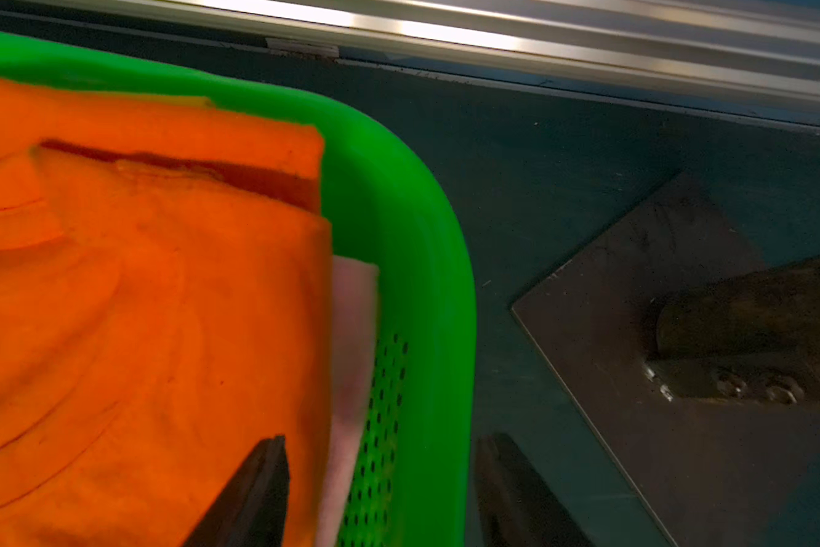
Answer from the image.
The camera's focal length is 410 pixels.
the orange cloth seen at (38, 328) forward separation from the gripper tips along the approach axis = 55 millimetres
lateral move to align with the metal base plate seen at (677, 362) = 143 millimetres to the right
distance from camera to the metal base plate seen at (677, 362) = 201 millimetres
the orange cloth seen at (38, 328) horizontal side vs hand = left
